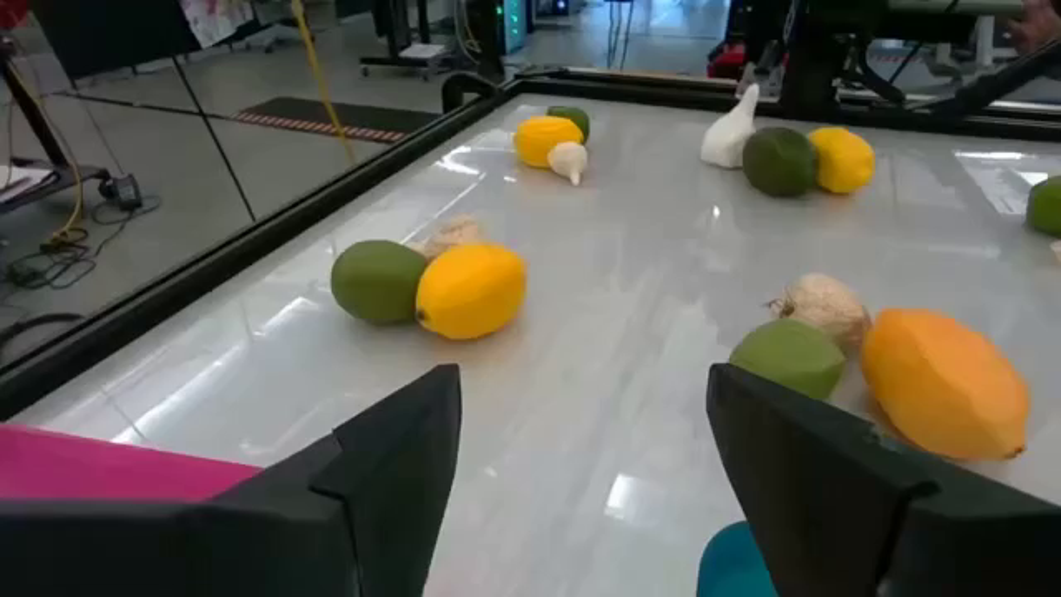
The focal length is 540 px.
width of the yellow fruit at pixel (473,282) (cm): 6.0
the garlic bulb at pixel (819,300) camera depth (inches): 10.9
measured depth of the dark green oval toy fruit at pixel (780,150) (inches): 17.2
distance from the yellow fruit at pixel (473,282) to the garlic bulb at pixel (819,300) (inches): 7.1
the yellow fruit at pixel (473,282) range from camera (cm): 29.1
